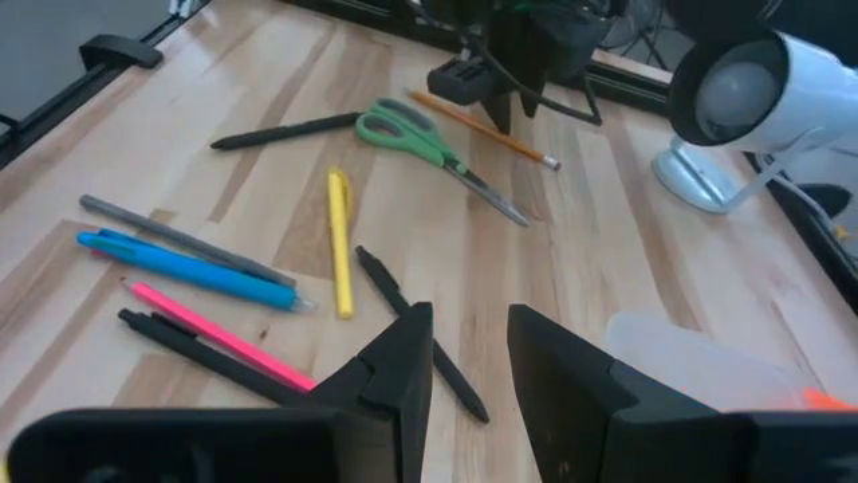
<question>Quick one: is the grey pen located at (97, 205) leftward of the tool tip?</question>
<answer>yes</answer>
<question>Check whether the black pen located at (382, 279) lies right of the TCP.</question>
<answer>no</answer>
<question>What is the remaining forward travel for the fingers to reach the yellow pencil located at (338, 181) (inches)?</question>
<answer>about 9.7 in</answer>
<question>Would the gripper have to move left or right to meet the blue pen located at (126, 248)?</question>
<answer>left</answer>
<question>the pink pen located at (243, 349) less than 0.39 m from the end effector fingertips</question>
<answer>yes</answer>
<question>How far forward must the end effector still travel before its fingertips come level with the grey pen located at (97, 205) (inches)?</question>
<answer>about 6.9 in</answer>
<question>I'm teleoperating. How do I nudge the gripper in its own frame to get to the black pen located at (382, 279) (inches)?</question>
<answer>left 1.7 in; down 2.8 in; forward 6.9 in</answer>
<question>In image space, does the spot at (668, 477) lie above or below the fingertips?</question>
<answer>below</answer>
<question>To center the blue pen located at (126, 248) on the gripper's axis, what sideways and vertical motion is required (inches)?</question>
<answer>left 7.6 in; down 1.5 in</answer>
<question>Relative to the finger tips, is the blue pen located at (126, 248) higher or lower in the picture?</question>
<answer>higher</answer>
